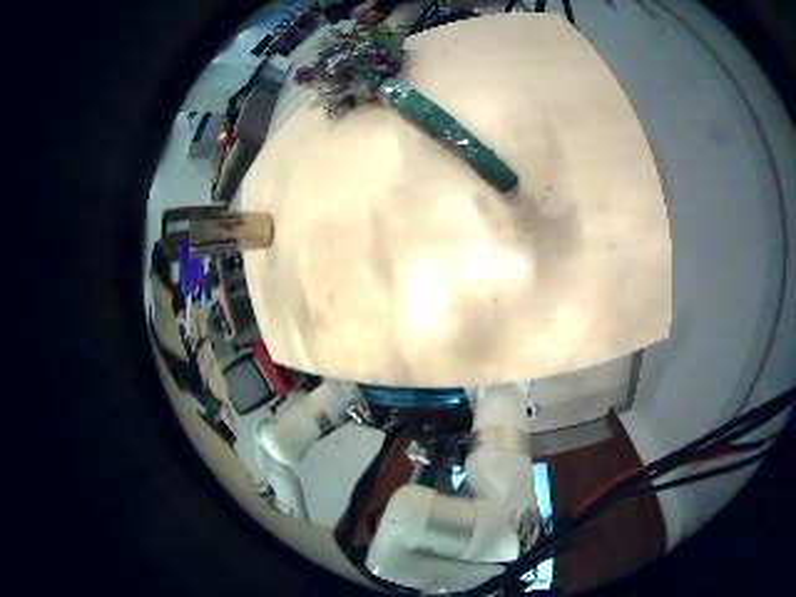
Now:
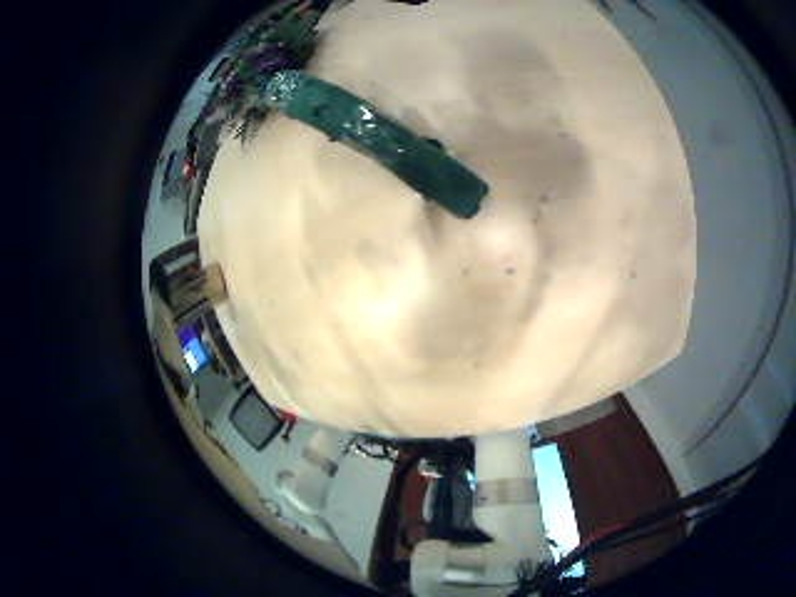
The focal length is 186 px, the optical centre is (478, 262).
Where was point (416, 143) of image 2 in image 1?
[488, 152]
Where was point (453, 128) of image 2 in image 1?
[502, 145]
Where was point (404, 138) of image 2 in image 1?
[478, 145]
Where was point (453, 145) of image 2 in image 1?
[501, 155]
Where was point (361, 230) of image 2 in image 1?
[436, 194]
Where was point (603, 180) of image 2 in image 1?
[587, 182]
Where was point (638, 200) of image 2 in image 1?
[612, 196]
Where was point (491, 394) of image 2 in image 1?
[501, 332]
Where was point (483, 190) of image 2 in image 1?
[516, 178]
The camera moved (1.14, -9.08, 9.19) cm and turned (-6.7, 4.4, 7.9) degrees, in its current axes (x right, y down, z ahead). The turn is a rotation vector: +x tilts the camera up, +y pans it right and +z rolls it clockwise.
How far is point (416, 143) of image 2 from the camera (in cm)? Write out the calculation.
Match in image 1: (488, 152)
Lens distortion: too large to triangulate
Depth ≈ 10.9 cm
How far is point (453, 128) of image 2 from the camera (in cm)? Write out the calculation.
Match in image 1: (502, 145)
Lens distortion: too large to triangulate
Depth ≈ 13.3 cm
